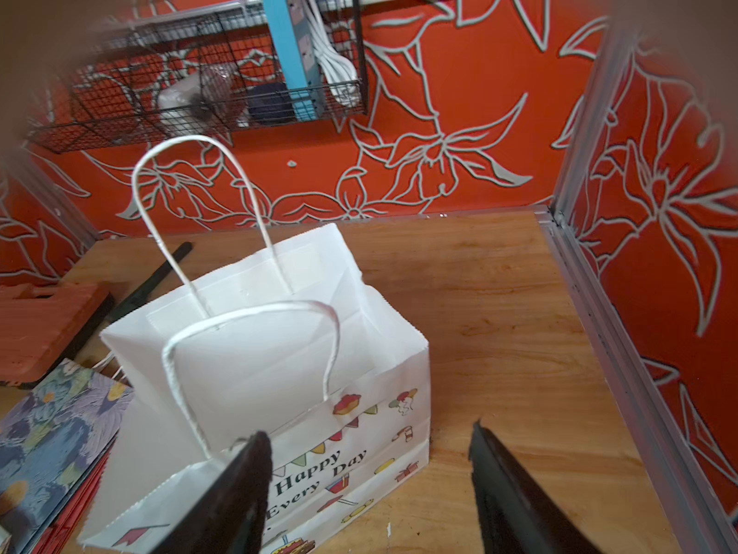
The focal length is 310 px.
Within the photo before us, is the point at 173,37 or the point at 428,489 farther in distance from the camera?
the point at 173,37

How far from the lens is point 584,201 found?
60.5 cm

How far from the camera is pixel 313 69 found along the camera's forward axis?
0.439m

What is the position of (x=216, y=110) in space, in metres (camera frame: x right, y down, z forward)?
(-0.248, -0.253, 0.501)

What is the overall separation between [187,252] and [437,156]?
0.620 m

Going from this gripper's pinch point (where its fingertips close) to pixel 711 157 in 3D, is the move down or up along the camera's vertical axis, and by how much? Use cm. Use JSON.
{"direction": "up", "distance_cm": 17.1}

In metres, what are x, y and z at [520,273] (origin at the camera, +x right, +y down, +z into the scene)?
(0.276, -0.007, 0.562)

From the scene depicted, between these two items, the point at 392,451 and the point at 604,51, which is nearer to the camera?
the point at 392,451

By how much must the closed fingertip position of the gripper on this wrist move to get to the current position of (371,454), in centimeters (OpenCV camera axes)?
(0.1, 10.1, 18.8)

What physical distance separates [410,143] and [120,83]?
1.858ft

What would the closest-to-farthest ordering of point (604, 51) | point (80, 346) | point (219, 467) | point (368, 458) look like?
point (219, 467) → point (368, 458) → point (604, 51) → point (80, 346)

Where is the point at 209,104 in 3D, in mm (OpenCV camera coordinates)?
(-252, -255, 487)

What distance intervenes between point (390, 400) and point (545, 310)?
1.238 ft

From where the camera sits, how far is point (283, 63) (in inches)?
16.00

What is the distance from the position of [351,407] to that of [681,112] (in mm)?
499

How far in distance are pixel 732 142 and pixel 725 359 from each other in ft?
0.700

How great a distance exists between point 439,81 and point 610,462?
590 millimetres

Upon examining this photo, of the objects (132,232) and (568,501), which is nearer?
(568,501)

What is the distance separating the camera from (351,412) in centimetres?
22.6

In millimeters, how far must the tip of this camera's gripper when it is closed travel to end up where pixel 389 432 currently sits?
198

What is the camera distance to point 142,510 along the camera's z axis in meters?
0.180

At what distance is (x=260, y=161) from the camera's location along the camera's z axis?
690 millimetres

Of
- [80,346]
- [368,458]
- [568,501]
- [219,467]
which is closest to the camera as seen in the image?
[219,467]

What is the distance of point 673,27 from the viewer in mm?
369

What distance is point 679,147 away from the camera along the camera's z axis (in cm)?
37.4

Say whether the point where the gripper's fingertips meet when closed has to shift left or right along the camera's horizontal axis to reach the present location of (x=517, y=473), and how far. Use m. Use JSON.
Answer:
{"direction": "right", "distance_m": 0.034}

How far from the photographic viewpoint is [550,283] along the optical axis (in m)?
0.535
